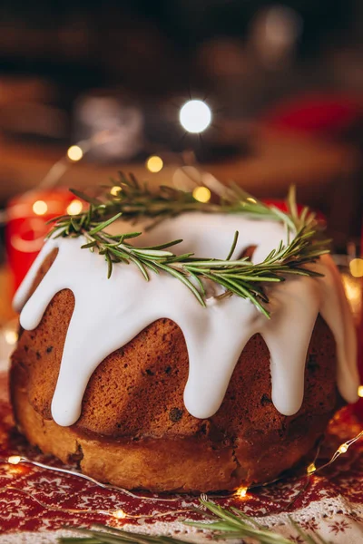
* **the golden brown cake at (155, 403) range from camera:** 0.65 meters
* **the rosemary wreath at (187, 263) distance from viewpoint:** 0.65 meters
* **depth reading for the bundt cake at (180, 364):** 0.65 meters
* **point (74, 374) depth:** 0.65 meters
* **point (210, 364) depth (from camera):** 0.64 meters
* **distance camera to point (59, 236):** 0.71 meters
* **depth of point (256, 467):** 0.67 meters
